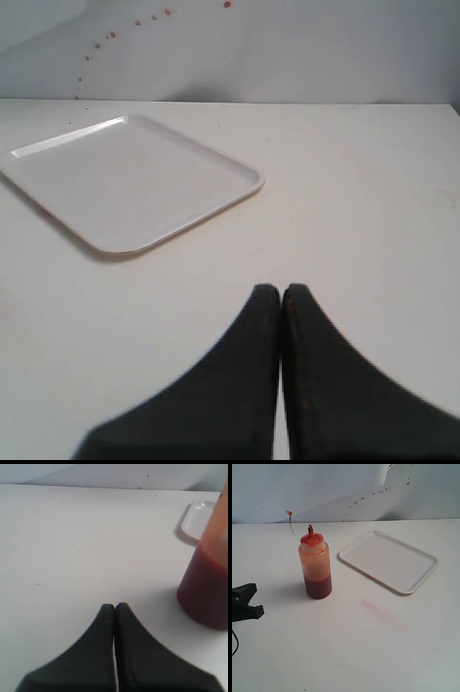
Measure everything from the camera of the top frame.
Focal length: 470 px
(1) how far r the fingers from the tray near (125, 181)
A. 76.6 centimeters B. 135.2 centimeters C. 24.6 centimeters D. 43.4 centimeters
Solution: D
